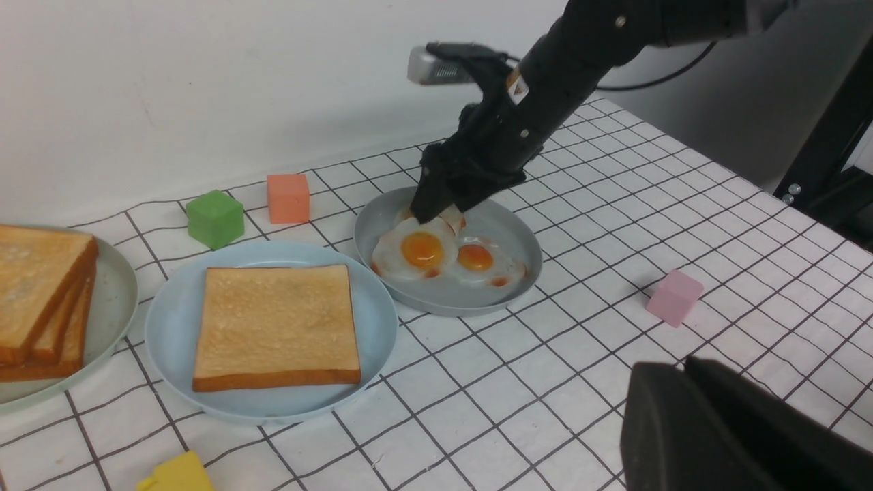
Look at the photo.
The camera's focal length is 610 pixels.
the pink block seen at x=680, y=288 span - 53 millimeters.
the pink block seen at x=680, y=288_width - 37 millimeters.
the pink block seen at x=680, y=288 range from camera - 617 millimeters.
